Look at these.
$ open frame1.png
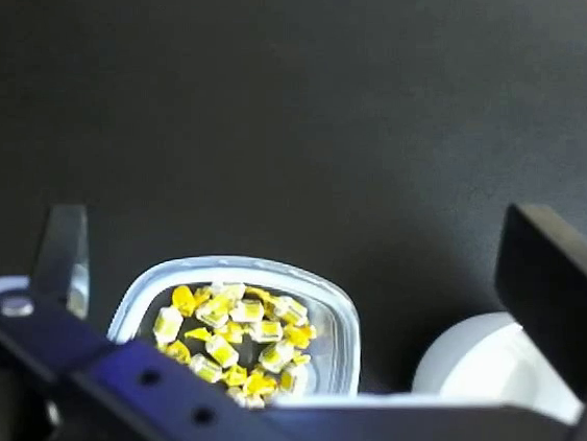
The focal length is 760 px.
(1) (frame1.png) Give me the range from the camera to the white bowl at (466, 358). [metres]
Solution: Approx. 0.60 metres.
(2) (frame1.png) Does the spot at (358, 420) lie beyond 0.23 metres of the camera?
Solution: No.
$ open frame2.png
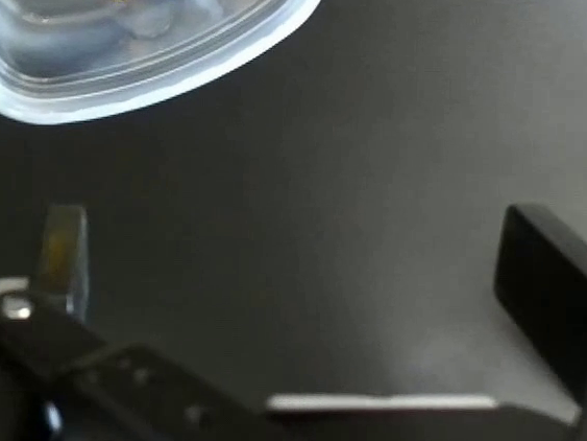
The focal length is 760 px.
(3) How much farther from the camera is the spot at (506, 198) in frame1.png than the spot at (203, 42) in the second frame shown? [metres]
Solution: 0.32 metres.
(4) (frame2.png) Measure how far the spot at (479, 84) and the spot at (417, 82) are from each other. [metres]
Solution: Approx. 0.04 metres.
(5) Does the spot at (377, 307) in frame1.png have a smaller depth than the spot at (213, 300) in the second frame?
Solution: No.
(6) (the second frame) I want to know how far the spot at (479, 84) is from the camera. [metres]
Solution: Approx. 0.43 metres.
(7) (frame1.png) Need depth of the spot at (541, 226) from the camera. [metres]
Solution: Approx. 0.16 metres.
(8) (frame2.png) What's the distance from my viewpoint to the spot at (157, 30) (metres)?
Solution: Approx. 0.33 metres.
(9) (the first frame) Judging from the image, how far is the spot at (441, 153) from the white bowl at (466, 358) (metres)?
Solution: Approx. 0.15 metres.
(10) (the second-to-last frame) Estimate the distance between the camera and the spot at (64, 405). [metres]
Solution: Approx. 0.09 metres.
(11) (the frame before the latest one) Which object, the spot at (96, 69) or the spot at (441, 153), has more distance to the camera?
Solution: The spot at (441, 153).
